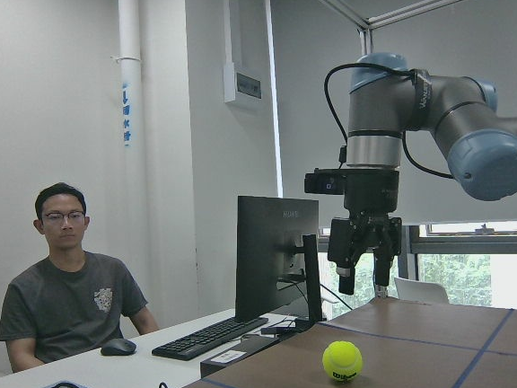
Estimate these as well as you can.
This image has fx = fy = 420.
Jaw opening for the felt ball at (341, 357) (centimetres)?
6.7
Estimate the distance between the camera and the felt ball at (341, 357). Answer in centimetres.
70.8
